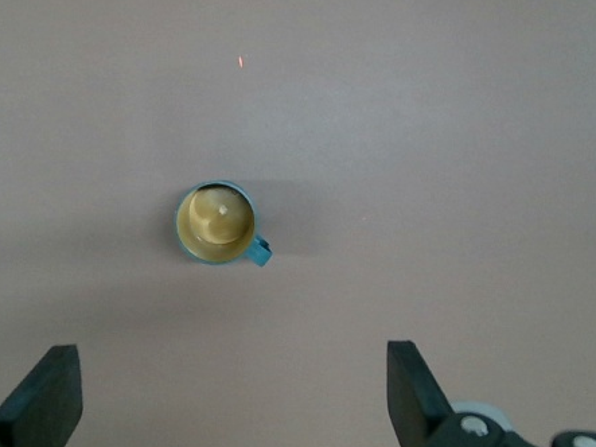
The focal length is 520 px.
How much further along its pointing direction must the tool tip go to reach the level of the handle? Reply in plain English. Depth-wise, along the approach, the handle lies in front of the fingers by 14.1 in.
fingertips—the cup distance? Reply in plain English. Distance from the claw tips to the cup is estimated at 17.2 in.
